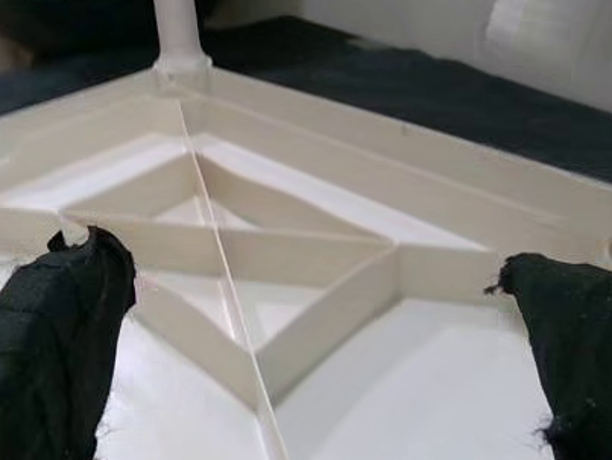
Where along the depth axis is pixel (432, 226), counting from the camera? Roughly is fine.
37 centimetres

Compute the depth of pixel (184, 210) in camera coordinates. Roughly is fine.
39 centimetres

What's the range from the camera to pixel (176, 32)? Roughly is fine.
53 centimetres

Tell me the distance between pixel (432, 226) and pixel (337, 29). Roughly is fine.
47 centimetres

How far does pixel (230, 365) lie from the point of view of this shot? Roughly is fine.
27 centimetres

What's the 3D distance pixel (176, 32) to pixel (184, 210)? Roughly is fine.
22 centimetres

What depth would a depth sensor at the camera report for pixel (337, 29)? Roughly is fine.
76 centimetres

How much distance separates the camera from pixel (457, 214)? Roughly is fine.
36 centimetres

